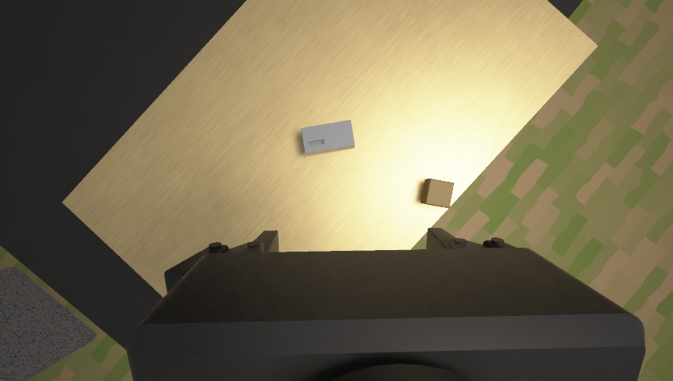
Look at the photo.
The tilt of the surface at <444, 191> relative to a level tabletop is 0 deg.
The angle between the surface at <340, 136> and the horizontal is 0 deg.
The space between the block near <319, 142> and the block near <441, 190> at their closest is 11 centimetres.
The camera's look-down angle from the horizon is 89 deg.
